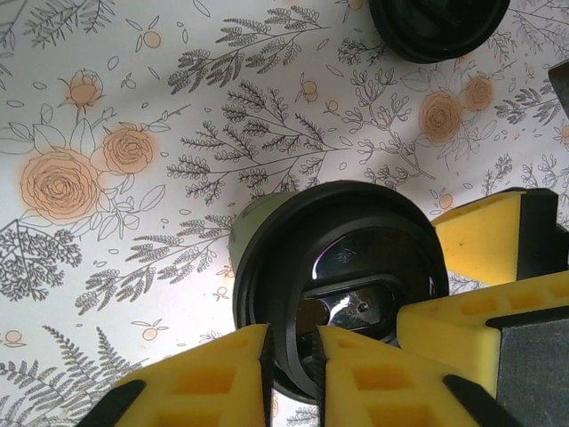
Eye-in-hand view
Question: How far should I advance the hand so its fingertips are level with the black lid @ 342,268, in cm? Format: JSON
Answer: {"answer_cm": 3.3}

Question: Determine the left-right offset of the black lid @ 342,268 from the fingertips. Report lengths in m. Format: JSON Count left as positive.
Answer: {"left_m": -0.018}

